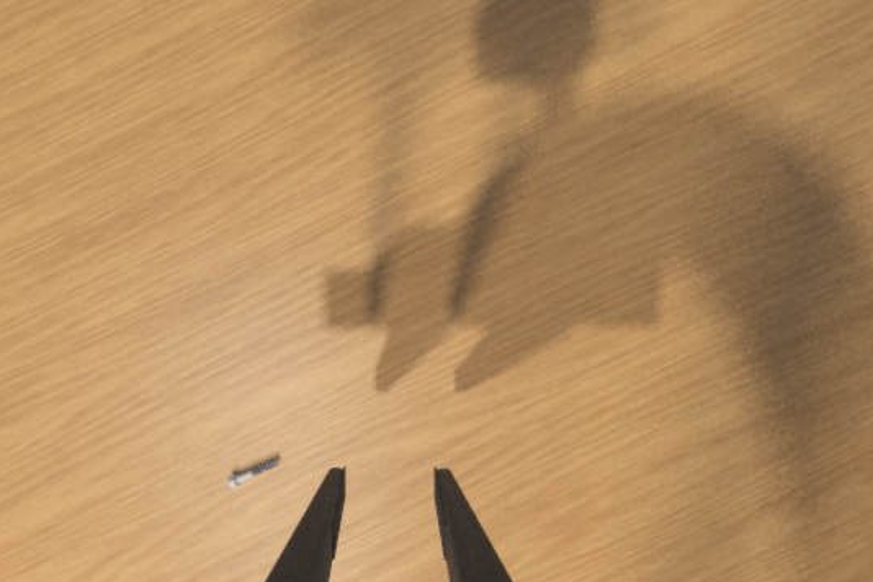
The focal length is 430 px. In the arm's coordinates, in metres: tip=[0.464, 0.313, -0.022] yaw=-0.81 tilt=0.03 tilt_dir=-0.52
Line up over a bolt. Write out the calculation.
Bolt: at (250, 473)
Going straight down, the gripper lands at: (387, 417)
Gap right in the image ≈ -0.058 m
Gap up in the image ≈ -0.023 m
Image right, in the arm's axes = (cos(yaw), sin(yaw)) = (cos(-0.81), sin(-0.81)) = (0.689, -0.724)
Image up, in the arm's axes = (-sin(yaw), cos(yaw)) = (0.724, 0.689)
Move = gap right * image right + gap up * image up = -0.058 * (0.689, -0.724) + (-0.023) * (0.724, 0.689) = (-0.057, 0.026) m
Goal = tip + move = (0.464, 0.313) + (-0.057, 0.026) = (0.407, 0.339) m
Length of the move = sqrt((-0.057)^2 + 0.026^2) = 0.063 m
Lined up before moving (within 0.02 m)? 0.063 >= 0.02, so no
